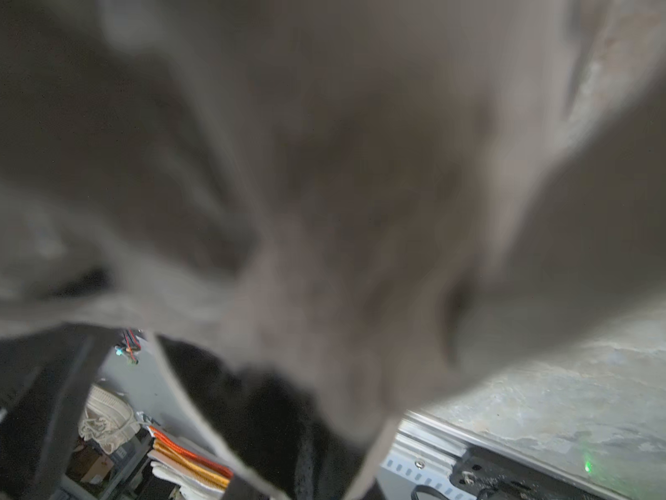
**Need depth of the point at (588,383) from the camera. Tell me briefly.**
It's about 0.205 m away.

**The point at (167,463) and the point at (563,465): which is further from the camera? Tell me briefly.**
The point at (563,465) is further.

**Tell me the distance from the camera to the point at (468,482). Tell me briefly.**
It's roughly 0.069 m from the lens.

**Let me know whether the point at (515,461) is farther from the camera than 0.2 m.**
yes

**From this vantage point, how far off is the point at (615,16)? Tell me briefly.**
About 0.115 m.

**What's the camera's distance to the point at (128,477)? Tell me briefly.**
Roughly 0.058 m from the viewpoint.

